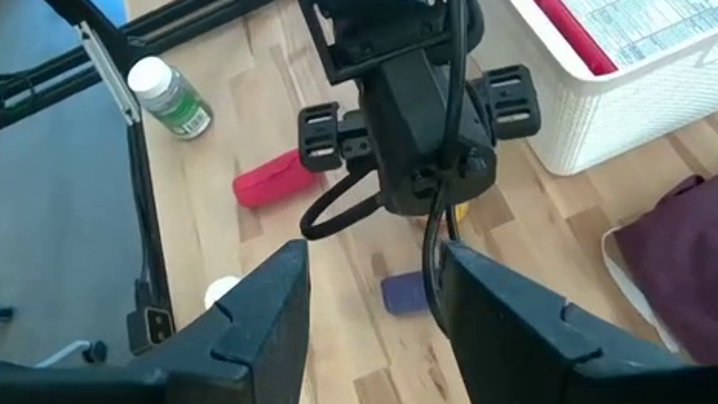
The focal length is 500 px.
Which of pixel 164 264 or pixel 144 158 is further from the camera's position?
pixel 144 158

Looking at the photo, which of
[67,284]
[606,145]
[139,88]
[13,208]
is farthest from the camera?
[13,208]

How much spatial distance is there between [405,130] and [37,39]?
98.57 inches

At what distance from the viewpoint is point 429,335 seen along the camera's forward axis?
20.52 inches

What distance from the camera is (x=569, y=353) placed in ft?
0.205

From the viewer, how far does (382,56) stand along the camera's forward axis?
0.256m

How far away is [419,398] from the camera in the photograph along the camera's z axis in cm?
50.2

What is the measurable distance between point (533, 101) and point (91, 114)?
194.9 centimetres

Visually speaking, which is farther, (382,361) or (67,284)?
(67,284)

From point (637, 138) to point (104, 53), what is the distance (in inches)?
26.91

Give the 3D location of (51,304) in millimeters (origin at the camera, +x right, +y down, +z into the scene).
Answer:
(-1010, 336, 1601)

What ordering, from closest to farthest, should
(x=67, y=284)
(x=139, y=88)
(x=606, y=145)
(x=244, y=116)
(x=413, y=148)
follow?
1. (x=413, y=148)
2. (x=606, y=145)
3. (x=139, y=88)
4. (x=244, y=116)
5. (x=67, y=284)

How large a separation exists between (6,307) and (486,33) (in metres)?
1.749

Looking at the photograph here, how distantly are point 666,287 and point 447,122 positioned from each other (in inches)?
13.43

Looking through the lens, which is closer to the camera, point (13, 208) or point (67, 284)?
point (67, 284)

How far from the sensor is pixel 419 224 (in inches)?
22.26

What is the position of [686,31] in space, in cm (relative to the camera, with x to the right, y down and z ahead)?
(31.4, -16.4, 48.3)

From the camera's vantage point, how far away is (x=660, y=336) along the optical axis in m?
0.475

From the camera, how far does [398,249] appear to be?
56.1 centimetres

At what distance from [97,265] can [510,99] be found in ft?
5.291

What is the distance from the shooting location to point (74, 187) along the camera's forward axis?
176.6 centimetres

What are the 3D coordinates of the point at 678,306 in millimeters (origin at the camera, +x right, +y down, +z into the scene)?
(282, 91, 458)

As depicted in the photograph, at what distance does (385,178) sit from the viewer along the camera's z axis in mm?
267
